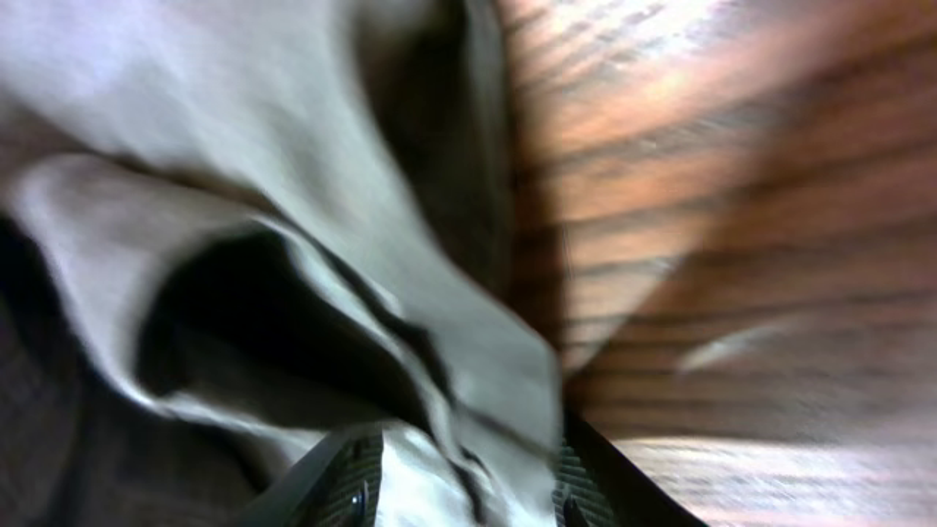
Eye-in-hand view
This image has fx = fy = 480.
Q1. Where does the grey cloth at (274, 129) sit laterally compared with the fingertips (mm)?
A1. That's 30 mm left.

Q2. on the wrist cam picture how far up or down is the grey cloth at (274, 129) from where the fingers aim
Answer in mm.
A2. Go 59 mm up.

